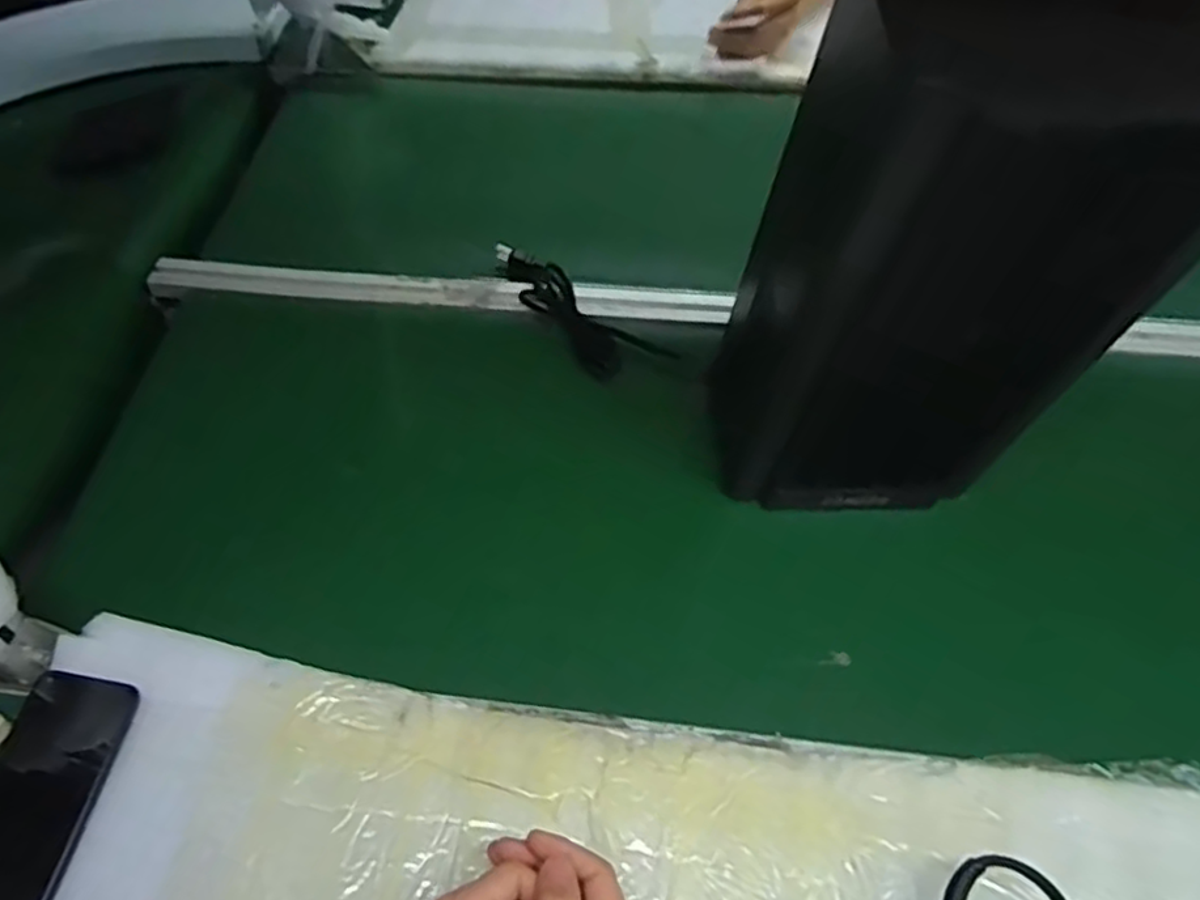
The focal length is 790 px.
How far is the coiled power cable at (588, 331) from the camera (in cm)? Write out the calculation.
Endpoints: (504, 244), (656, 356)
Actual span ≈ 18.6 cm
Apparent span = √((656 − 504)² + (356 − 244)²) = 189 px
Depth = focal length × actual span / apparent span = 790 × 18.6 / 189 = 77.7 cm
